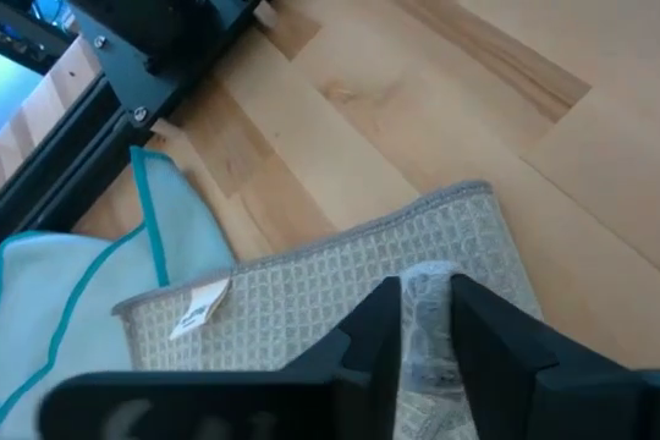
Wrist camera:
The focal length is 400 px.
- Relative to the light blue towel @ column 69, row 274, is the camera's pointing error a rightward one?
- yes
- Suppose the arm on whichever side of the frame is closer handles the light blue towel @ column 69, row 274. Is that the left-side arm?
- yes
